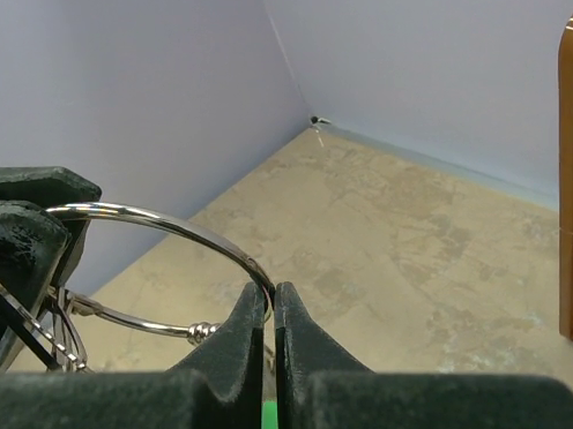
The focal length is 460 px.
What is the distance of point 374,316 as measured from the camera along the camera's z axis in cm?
52.2

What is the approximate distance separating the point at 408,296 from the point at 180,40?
54.9 centimetres

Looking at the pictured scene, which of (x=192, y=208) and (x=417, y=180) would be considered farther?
(x=192, y=208)

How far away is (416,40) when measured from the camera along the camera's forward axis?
1.977ft

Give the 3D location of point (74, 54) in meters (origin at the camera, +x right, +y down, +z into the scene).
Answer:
(-0.317, -0.238, 0.678)

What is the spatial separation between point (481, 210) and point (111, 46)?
1.932 feet

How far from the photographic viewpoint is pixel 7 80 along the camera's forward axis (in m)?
0.640

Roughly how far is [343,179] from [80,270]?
1.578 feet

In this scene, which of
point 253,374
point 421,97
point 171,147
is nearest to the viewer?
point 253,374

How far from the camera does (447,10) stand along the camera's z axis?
1.763 ft

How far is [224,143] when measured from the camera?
868 millimetres

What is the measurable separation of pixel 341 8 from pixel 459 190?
1.028 ft

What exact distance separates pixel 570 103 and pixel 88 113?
0.662 metres

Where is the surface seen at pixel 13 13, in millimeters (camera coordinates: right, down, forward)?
(-374, -276, 620)

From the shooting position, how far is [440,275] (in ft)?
1.746

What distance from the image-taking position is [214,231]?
77.4 centimetres

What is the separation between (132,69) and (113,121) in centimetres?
8.8

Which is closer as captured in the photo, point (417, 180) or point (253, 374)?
point (253, 374)

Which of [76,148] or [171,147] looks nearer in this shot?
[76,148]

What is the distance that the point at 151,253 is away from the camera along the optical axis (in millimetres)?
800

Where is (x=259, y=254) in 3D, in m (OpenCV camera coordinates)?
(-0.040, 0.059, 0.661)

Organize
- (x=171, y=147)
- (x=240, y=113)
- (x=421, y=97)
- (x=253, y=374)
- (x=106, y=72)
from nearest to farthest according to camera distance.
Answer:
(x=253, y=374)
(x=421, y=97)
(x=106, y=72)
(x=171, y=147)
(x=240, y=113)

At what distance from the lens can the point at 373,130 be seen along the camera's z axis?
805mm
